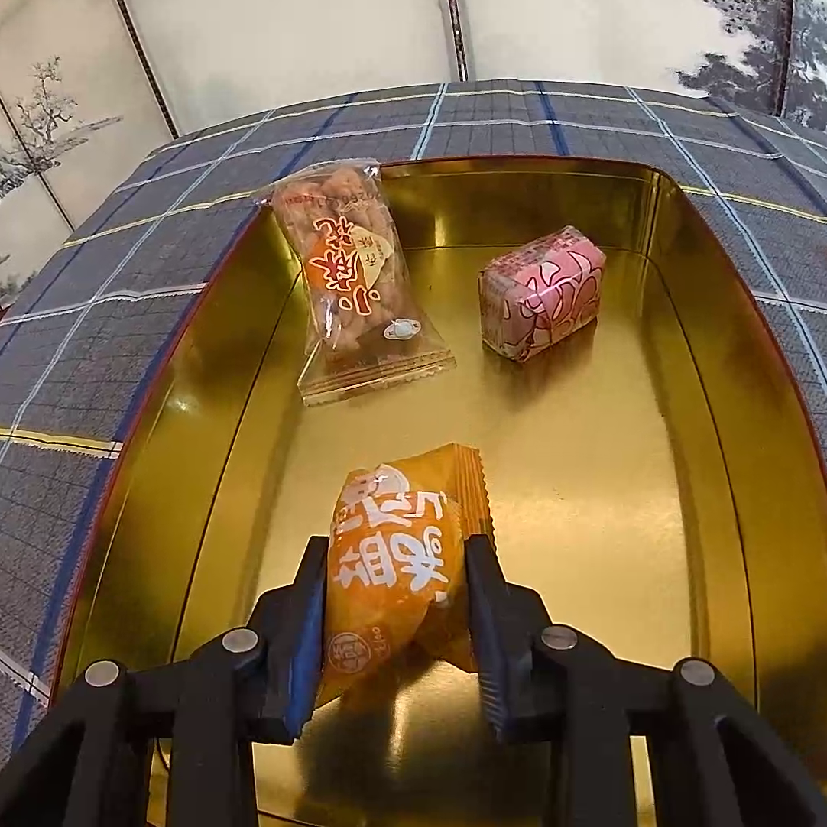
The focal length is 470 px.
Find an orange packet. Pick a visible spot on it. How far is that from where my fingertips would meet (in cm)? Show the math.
Where the fingertips would meet: pixel (400, 553), depth ≈ 13.1 cm
Orange packet: pixel (405, 517), depth ≈ 9.9 cm
Forward = object depth - fingertip depth = 9.9 - 13.1 = -3.2 cm
Right of the fingertips ≈ 0.1 cm
Down from the fingertips ≈ -1.7 cm
Distance = √(forward² + right² + down²) = √((-3.2)² + 0.1² + (-1.7)²) = 3.6 cm
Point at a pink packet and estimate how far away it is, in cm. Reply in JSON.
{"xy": [537, 292], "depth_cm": 14.8}
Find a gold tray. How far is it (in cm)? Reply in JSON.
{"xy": [660, 492], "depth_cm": 13.6}
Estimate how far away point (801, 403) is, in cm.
8.6
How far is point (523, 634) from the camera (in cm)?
7.6
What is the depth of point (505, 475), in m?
0.15
